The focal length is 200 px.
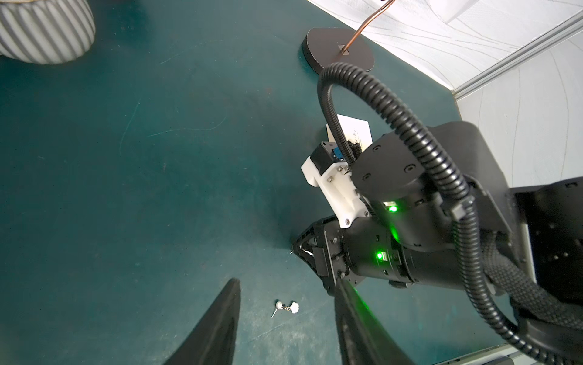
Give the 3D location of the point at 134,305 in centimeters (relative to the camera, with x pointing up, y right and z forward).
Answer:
(-12.0, -15.4, 20.3)

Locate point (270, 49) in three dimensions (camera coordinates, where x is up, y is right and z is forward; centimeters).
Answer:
(22.7, -3.6, 39.1)

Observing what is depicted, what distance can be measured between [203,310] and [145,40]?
343 mm

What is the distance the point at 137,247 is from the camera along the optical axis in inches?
8.57

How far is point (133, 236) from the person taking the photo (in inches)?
8.63

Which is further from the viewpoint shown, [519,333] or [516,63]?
[516,63]

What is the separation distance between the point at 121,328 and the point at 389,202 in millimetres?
261

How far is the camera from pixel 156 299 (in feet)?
0.69

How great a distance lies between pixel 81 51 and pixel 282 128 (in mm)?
258

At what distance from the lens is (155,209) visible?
0.23m

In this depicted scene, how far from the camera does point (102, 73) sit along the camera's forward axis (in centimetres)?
25.3

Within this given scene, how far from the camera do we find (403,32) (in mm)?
589

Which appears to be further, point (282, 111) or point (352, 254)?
point (282, 111)

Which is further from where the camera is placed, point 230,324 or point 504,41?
point 504,41

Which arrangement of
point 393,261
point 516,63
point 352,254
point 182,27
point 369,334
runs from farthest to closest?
point 516,63
point 182,27
point 352,254
point 393,261
point 369,334

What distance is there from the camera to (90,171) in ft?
0.72

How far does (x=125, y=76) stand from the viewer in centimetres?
26.3

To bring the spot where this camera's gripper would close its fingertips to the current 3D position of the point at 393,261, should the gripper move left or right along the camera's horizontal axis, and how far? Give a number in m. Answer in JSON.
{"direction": "right", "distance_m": 0.076}

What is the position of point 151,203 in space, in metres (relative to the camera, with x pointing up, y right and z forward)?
(-0.029, -0.158, 0.235)

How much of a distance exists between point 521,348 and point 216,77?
1.263 feet

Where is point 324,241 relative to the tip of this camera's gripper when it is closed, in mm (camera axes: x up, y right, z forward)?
(-6, 33, 95)

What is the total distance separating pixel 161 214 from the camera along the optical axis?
9.28 inches

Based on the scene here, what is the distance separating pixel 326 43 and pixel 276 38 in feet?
0.39

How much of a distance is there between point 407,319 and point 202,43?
1.791 ft

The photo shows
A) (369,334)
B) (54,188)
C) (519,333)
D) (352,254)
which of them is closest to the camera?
(369,334)

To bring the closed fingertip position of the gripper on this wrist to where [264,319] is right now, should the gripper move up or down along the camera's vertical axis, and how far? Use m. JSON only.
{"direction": "down", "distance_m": 0.114}

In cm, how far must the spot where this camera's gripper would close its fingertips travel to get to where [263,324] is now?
19.5
